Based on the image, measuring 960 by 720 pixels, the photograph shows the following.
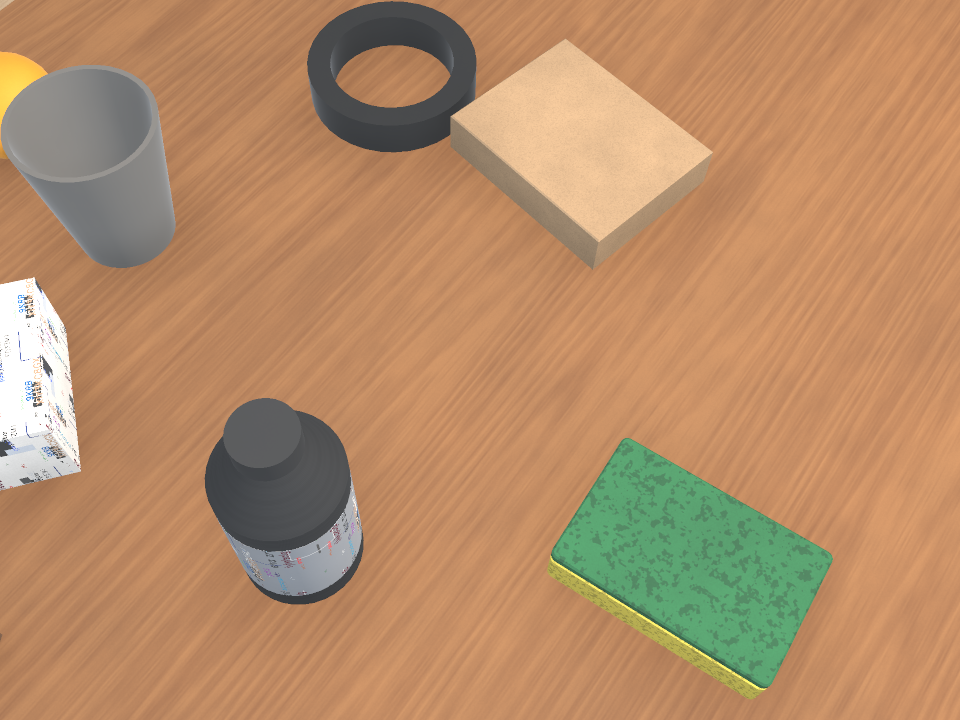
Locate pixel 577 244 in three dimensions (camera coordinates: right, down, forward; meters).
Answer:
(0.056, -0.066, 0.603)

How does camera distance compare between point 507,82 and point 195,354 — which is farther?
point 507,82

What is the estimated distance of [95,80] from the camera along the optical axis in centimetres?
55.7

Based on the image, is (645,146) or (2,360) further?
(645,146)

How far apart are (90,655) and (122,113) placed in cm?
28.4

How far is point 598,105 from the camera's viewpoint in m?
0.631

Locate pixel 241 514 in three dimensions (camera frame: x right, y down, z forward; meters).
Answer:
(-0.096, 0.062, 0.426)

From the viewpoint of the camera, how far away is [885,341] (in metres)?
0.590

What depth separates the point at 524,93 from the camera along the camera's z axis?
2.082ft

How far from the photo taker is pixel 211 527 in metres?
0.527

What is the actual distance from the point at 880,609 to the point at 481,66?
0.404 meters

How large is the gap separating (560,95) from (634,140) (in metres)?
0.054

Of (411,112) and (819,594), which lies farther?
(411,112)

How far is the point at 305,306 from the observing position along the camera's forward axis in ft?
1.939

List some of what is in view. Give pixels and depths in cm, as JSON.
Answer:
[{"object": "cup", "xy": [91, 140], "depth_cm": 58.7}, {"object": "bottle", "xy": [286, 501], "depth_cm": 42.2}]

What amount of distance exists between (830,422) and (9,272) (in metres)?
0.462

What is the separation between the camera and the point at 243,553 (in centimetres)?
45.7

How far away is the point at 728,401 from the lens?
1.865 ft
